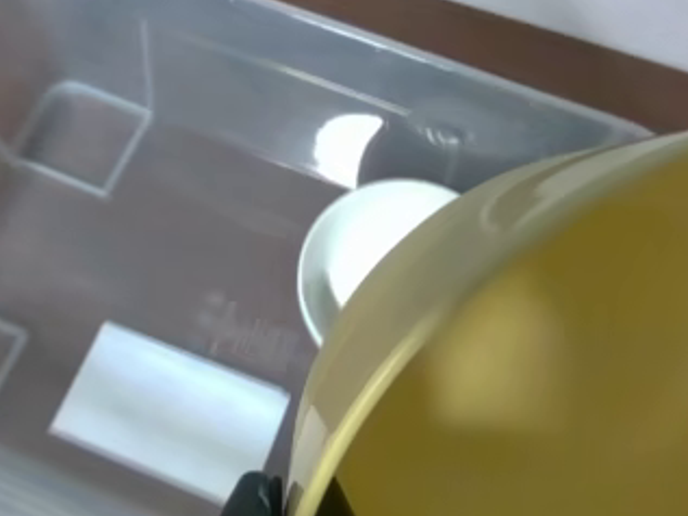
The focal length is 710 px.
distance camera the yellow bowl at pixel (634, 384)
About 0.142m from the camera.
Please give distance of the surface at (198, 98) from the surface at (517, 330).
Around 0.352m, point to point.
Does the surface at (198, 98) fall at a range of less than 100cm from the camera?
Yes
